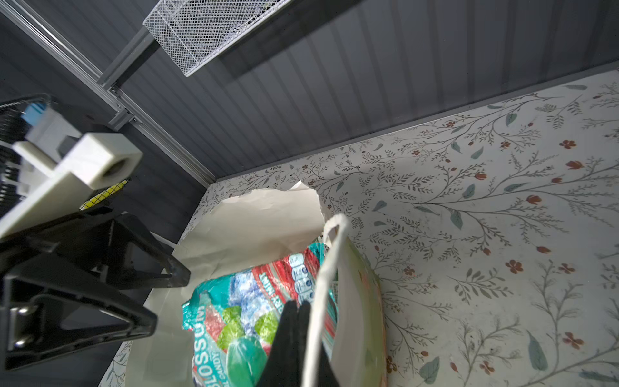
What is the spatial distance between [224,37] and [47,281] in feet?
1.328

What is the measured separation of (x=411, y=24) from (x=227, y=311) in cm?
53.3

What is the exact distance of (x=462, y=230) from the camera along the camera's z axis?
1.128ft

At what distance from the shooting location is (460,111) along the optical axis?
0.479 m

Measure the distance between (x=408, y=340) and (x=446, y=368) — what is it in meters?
0.046

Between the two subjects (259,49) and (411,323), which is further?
(259,49)

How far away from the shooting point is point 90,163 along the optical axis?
0.448 ft

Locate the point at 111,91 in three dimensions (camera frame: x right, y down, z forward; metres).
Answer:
(-0.604, -0.294, 0.701)

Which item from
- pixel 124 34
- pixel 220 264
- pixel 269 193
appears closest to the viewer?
pixel 269 193

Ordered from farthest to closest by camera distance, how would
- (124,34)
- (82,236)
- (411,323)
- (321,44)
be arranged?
1. (124,34)
2. (321,44)
3. (411,323)
4. (82,236)

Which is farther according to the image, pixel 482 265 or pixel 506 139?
pixel 506 139

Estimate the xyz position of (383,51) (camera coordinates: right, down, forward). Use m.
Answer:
(0.183, -0.273, 0.463)

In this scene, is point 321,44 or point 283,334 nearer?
point 283,334

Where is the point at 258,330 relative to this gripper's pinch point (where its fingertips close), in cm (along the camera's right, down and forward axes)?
(-2.6, 4.0, 5.3)

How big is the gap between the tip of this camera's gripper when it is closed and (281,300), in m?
0.059

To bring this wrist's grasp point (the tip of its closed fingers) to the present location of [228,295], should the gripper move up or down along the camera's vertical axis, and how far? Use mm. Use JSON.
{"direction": "down", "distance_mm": 24}

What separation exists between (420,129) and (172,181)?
2.816 ft

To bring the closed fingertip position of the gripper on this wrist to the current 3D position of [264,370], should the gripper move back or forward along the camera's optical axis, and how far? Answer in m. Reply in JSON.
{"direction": "back", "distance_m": 0.034}

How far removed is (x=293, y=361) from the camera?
63 mm

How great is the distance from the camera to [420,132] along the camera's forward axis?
19.83 inches

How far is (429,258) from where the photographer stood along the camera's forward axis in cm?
34.5

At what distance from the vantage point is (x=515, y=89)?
1.503 feet

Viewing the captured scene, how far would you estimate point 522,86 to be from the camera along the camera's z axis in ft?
1.485

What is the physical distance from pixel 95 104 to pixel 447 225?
39.01 inches

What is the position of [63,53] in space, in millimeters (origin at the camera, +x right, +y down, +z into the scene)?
(-670, -363, 618)

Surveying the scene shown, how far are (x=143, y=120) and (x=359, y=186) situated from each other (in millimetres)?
774

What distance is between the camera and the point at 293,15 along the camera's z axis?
0.452 meters
